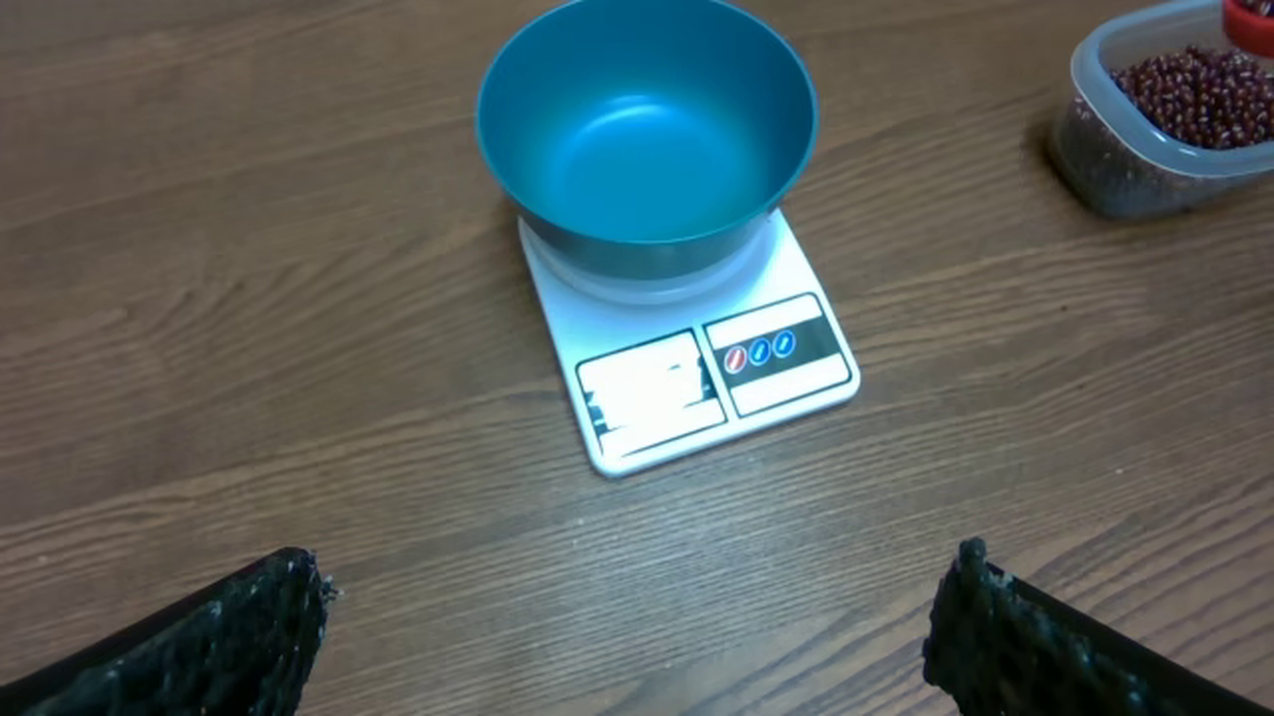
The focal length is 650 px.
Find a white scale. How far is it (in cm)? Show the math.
Pixel: (705, 355)
Edges: (557, 353), (814, 271)
Apparent size = sqrt((814 - 557)**2 + (353 - 271)**2) = 270 px
Physical size ~ 15.2 cm
Distance = focal length * physical size / apparent size = 650 * 15.2 / 270 = 36.6 cm
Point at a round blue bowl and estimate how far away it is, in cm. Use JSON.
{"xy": [647, 100], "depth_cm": 39.0}
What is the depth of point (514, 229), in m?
0.409
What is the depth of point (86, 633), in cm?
30.8
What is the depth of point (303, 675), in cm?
9.3
